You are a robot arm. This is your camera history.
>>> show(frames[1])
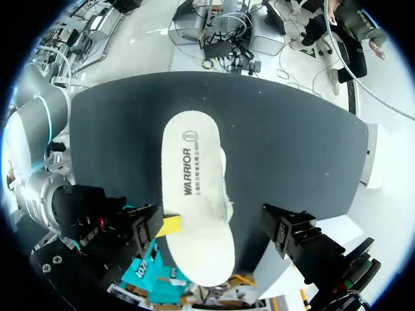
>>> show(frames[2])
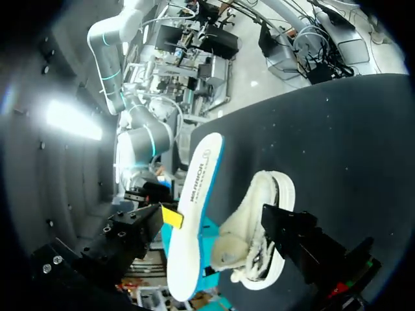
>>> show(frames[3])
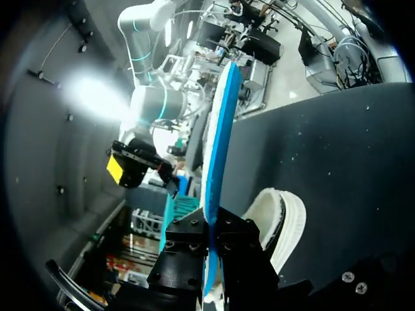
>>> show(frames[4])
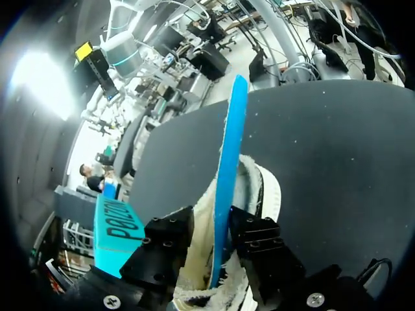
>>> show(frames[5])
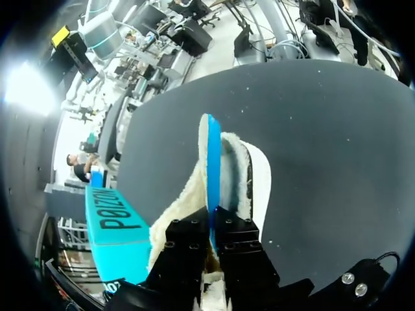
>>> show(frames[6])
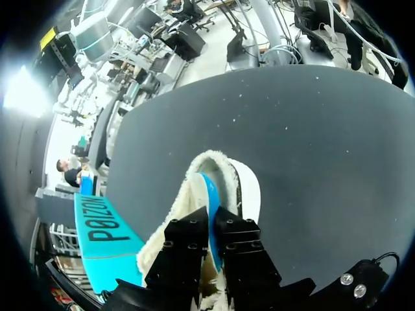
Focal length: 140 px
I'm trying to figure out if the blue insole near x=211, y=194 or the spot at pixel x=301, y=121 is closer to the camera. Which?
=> Closer: the blue insole near x=211, y=194
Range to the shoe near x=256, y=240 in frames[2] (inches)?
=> I'd say 6.1 inches.
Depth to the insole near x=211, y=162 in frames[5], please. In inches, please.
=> Maybe 4.4 inches.
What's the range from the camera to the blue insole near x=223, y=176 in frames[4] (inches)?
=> That's 3.9 inches.
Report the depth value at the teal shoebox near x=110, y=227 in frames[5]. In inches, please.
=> Estimated at 8.1 inches.
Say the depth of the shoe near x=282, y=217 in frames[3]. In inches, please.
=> It's about 5.3 inches away.
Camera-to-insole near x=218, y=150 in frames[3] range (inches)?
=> The depth is 3.2 inches.
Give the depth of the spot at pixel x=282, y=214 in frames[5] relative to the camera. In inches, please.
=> Around 5.4 inches.
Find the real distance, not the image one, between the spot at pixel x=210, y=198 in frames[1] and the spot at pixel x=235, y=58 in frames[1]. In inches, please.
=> 39.3 inches
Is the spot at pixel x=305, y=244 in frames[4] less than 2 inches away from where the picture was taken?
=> No
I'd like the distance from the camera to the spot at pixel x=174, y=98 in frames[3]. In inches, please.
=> Roughly 14.5 inches from the viewpoint.
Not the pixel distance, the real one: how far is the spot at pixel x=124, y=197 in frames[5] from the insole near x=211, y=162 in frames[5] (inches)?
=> It's about 18.7 inches.
